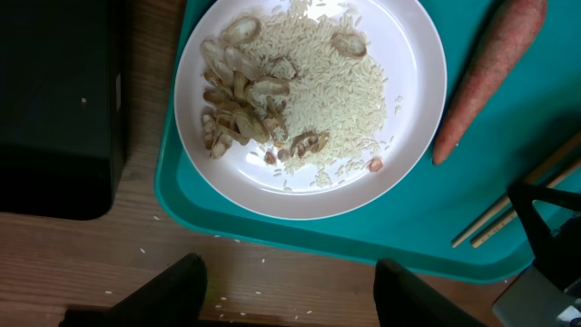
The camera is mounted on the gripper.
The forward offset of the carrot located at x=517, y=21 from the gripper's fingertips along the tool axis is 129 mm.
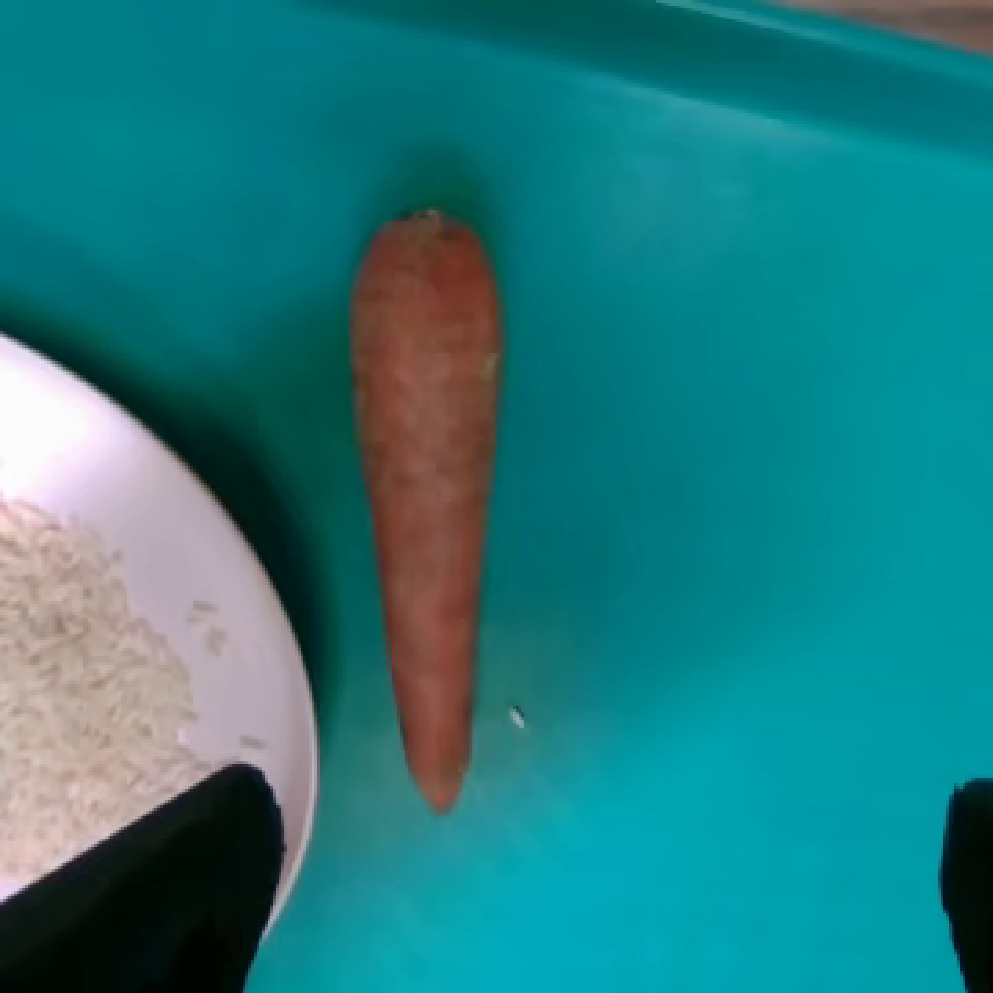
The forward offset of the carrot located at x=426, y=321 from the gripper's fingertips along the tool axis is 85 mm.
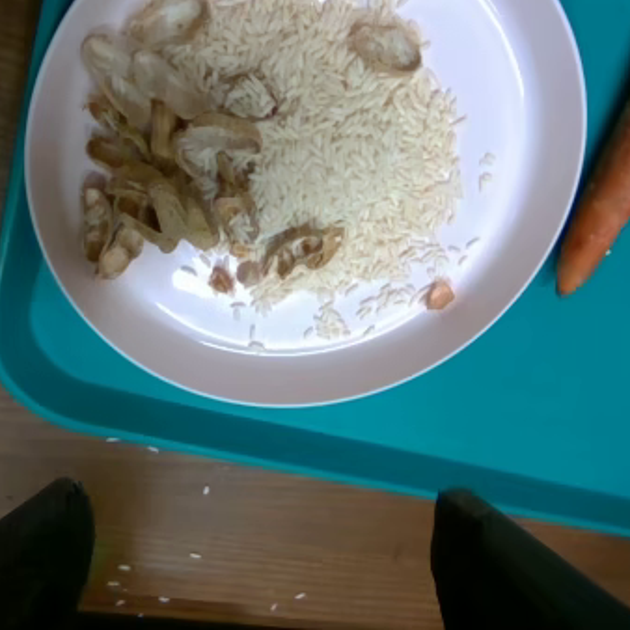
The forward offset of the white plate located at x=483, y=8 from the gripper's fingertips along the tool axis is 140 mm.
